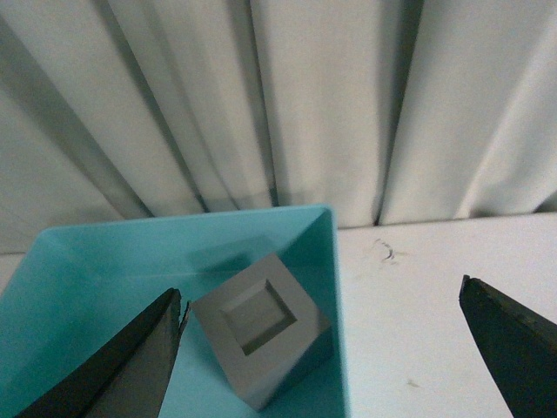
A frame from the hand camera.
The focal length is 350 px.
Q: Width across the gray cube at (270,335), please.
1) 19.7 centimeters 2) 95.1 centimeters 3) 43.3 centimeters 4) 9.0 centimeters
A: 4
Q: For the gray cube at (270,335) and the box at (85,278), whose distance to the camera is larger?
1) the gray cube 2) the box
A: 2
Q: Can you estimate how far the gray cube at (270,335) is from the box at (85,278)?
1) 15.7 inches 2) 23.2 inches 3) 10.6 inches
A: 3
